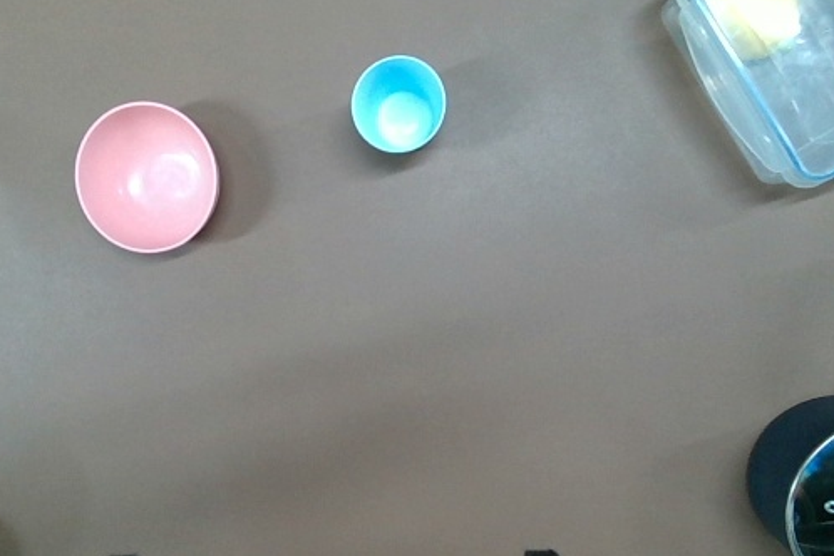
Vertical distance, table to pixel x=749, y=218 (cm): 0.0
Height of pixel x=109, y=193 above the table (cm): 2.7
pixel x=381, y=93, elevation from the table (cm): 1.6
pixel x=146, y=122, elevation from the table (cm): 2.8
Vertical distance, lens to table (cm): 62.7
